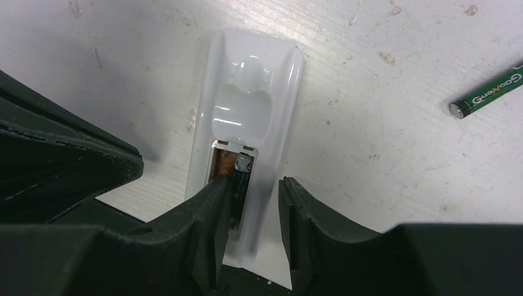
In the left-right direction, how far is the dark battery at pixel (x=242, y=169) from the fingers?

Left 0.6 cm

What is the remaining forward travel for the fingers to reach the green battery at pixel (x=507, y=82)?

2.6 cm

Work out how far left or right the green battery at pixel (x=507, y=82) is from the claw.

Right 12.6 cm

